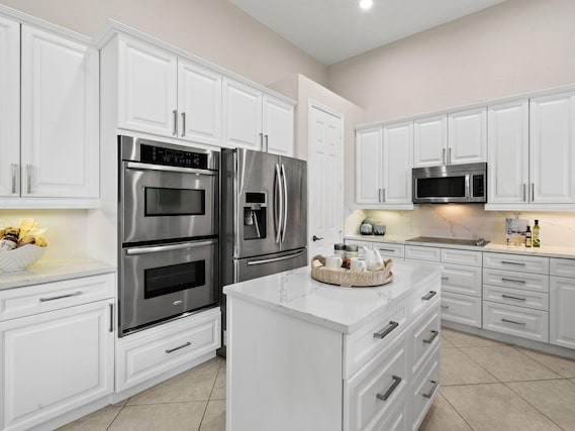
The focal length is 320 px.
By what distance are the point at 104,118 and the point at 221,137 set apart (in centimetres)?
85

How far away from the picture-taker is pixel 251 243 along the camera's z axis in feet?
9.07

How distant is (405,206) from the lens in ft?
12.5

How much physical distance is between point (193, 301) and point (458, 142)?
3.09 metres

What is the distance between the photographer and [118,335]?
7.00ft

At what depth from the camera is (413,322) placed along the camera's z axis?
5.17 ft

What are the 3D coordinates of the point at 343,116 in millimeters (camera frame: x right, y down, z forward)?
(713, -1260, 4025)

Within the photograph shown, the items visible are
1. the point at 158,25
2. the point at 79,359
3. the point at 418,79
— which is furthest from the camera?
the point at 418,79

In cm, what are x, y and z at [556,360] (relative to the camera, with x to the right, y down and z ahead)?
(228, 124, 261)

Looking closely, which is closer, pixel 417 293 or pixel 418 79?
pixel 417 293

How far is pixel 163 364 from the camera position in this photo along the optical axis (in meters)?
2.36

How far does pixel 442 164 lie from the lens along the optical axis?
137 inches

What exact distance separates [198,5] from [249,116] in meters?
1.31

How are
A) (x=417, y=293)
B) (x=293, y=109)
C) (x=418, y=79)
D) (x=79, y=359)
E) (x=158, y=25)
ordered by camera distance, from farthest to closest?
(x=418, y=79) > (x=293, y=109) > (x=158, y=25) > (x=79, y=359) > (x=417, y=293)

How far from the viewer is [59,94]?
2149 millimetres

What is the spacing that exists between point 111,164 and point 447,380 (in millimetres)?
2859

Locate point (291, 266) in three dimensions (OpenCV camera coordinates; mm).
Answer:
(46, 515, 3180)

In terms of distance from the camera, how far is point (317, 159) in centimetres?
363

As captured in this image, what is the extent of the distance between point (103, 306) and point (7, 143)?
1128 mm

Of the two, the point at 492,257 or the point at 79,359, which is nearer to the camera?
the point at 79,359

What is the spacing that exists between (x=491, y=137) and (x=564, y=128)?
22.4 inches

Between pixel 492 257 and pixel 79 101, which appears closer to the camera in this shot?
pixel 79 101

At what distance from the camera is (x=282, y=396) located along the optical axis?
4.16ft
